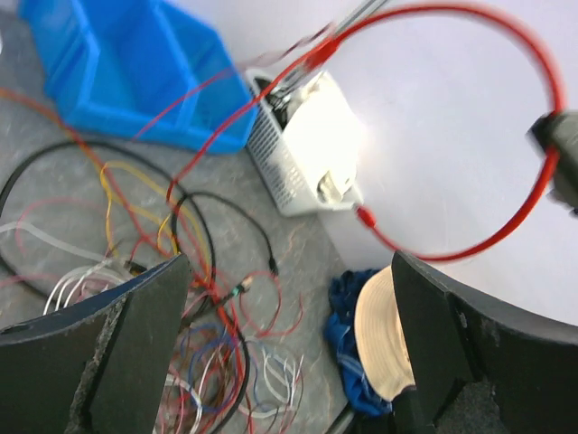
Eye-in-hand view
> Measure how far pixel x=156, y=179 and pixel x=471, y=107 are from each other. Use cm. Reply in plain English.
The vector from pixel x=156, y=179 to pixel x=471, y=107 has a length of 64.2 cm.
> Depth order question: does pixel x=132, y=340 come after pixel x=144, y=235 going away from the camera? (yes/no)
no
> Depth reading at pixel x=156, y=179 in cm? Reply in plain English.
The distance between the lens and pixel x=156, y=179 is 51.9 cm.
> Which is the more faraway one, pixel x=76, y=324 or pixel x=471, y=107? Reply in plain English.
Depth comparison of pixel x=76, y=324 and pixel x=471, y=107: the farther is pixel x=471, y=107.
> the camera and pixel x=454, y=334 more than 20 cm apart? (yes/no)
no
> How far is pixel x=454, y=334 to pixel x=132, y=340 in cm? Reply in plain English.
Pixel x=454, y=334 and pixel x=132, y=340 sit about 8.7 cm from each other.
